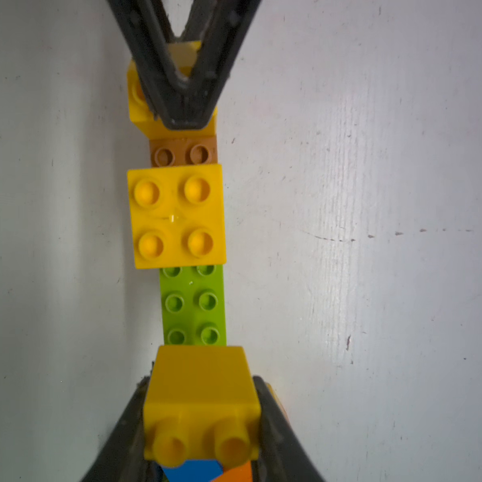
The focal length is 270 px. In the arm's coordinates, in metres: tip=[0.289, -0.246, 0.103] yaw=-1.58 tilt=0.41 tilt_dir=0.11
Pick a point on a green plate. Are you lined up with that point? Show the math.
Green plate: at (194, 307)
Spot straight below the gripper: (203, 390)
Offset right in the picture ≈ -0.005 m
Offset up in the picture ≈ 0.022 m
Picture right, in the arm's axes = (cos(yaw), sin(yaw)) = (cos(-1.58), sin(-1.58)) = (-0.009, -1.000)
Picture up, in the arm's axes = (-sin(yaw), cos(yaw)) = (1.000, -0.009)
Move = offset right × picture right + offset up × picture up = -0.005 × (-0.009, -1.000) + 0.022 × (1.000, -0.009) = (0.022, 0.005) m
New position = tip + move = (0.289, -0.246) + (0.022, 0.005) = (0.311, -0.241) m
Length of the move = √(0.022² + 0.005²) = 0.023 m
Lined up (within 0.02 m)? 0.023 ≥ 0.02, so no
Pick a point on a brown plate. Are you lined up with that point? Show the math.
Brown plate: at (184, 152)
Spot straight below the gripper: (203, 390)
Offset right in the picture ≈ -0.008 m
Offset up in the picture ≈ 0.082 m
Picture right, in the arm's axes = (cos(yaw), sin(yaw)) = (cos(-1.58), sin(-1.58)) = (-0.009, -1.000)
Picture up, in the arm's axes = (-sin(yaw), cos(yaw)) = (1.000, -0.009)
Move = offset right × picture right + offset up × picture up = -0.008 × (-0.009, -1.000) + 0.082 × (1.000, -0.009) = (0.082, 0.007) m
New position = tip + move = (0.289, -0.246) + (0.082, 0.007) = (0.371, -0.239) m
Length of the move = √(0.082² + 0.007²) = 0.082 m
Lined up (within 0.02 m)? 0.082 ≥ 0.02, so no
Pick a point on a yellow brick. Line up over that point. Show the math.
Yellow brick: at (177, 216)
Spot straight below the gripper: (203, 390)
Offset right in the picture ≈ -0.010 m
Offset up in the picture ≈ 0.058 m
Picture right, in the arm's axes = (cos(yaw), sin(yaw)) = (cos(-1.58), sin(-1.58)) = (-0.009, -1.000)
Picture up, in the arm's axes = (-sin(yaw), cos(yaw)) = (1.000, -0.009)
Move = offset right × picture right + offset up × picture up = -0.010 × (-0.009, -1.000) + 0.058 × (1.000, -0.009) = (0.058, 0.009) m
New position = tip + move = (0.289, -0.246) + (0.058, 0.009) = (0.347, -0.237) m
Length of the move = √(0.058² + 0.009²) = 0.059 m
Lined up before the move (within 0.02 m)? 0.059 ≥ 0.02, so no
